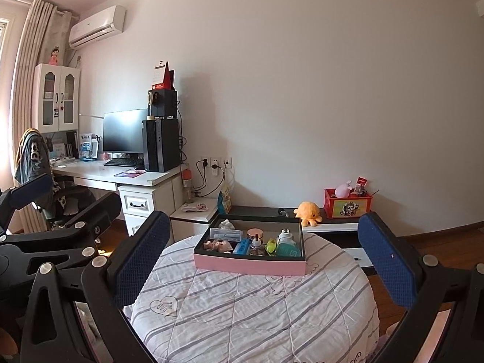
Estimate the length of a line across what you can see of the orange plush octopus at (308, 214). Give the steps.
Physical span ≈ 17.9 cm
Edge pixels: (300, 203), (316, 225)
Span in pixels = √((316 - 300)² + (225 - 203)²) = 27 px
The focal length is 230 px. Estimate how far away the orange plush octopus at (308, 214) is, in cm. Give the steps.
Depth = focal length × physical span / span in pixels = 230 × 17.9 / 27 = 152.5 cm
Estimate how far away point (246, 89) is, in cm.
163.9
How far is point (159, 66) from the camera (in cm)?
144.6
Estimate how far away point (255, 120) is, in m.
1.654
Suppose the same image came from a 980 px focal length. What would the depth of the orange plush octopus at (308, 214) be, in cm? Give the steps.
Depth = focal length × physical span / span in pixels = 980 × 17.9 / 27 = 649.7 cm
